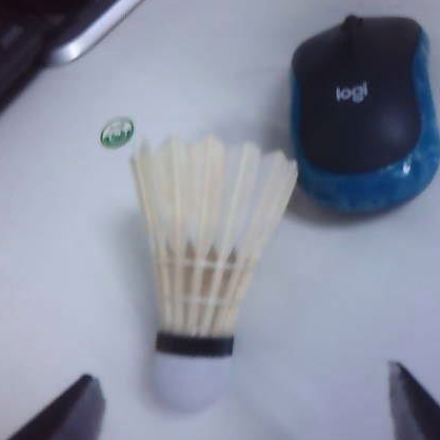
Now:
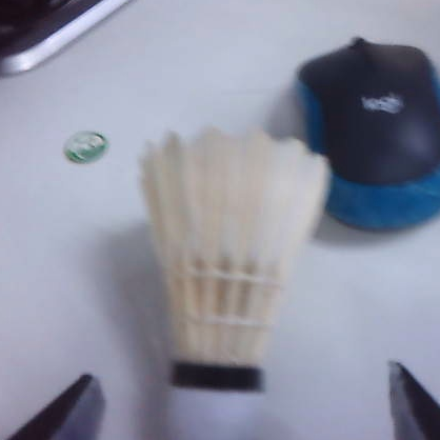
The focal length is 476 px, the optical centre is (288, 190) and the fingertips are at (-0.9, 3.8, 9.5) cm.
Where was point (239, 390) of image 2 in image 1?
[207, 356]
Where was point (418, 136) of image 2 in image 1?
[390, 122]
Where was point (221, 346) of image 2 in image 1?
[188, 321]
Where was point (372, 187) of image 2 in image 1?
[342, 176]
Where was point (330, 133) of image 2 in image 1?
[306, 124]
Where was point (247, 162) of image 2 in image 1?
[208, 165]
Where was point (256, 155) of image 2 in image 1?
[216, 158]
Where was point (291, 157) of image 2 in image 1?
[246, 159]
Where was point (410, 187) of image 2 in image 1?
[378, 175]
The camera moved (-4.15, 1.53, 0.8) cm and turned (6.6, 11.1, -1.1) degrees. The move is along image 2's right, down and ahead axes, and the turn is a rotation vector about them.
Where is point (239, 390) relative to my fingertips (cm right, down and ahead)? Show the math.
In image 1: (207, 356)
Lens distortion: small
Corrected for the turn = (207, 356) rotated by (-6.6, -11.1, 1.1) degrees = (96, 429)
Shift in x = 96 − 239 = -143 px
Pixels from centre = 96 − 288 = -192 px
Depth = (focal length × move right − pixels from centre × move ahead) / shift = (476 × (-4.15) − (-192) × 0.8) / (-143) = (-1975.4 − (-153.6)) / (-143) = -1821.8 / (-143) = 12.7 cm
Right of the camera = (x − centre x) × depth / focal length = (239 − 288) × 12.7 / 476 = -1.3 cm
Down from the camera = (y − centre y) × depth / focal length = (390 − 190) × 12.7 / 476 = 5.3 cm
From the fingertips = (right, down, depth) − fingertips = (-1.3, 5.3, 12.7) − (-0.9, 3.8, 9.5) = (-0.4, 1.5, 3.2) cm
Between the fingers? no
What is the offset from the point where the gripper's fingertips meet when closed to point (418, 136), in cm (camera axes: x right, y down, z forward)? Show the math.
In image 1: (390, 122)
Lens distortion: small
Corrected for the turn = (390, 122) rotated by (-6.6, -11.1, 1.1) degrees = (296, 179)
Shift in x = 296 − 418 = -122 px
Pixels from centre = 296 − 288 = 8 px
Depth = (focal length × move right − pixels from centre × move ahead) / shift = (476 × (-4.15) − 8 × 0.8) / (-122) = (-1975.4 − 6.4) / (-122) = -1981.8 / (-122) = 16.2 cm
Right of the camera = (x − centre x) × depth / focal length = (418 − 288) × 16.2 / 476 = 4.4 cm
Down from the camera = (y − centre y) × depth / focal length = (136 − 190) × 16.2 / 476 = -1.8 cm
From the fingertips = (right, down, depth) − fingertips = (4.4, -1.8, 16.2) − (-0.9, 3.8, 9.5) = (5.3, -5.6, 6.7) cm
Between the fingers? no
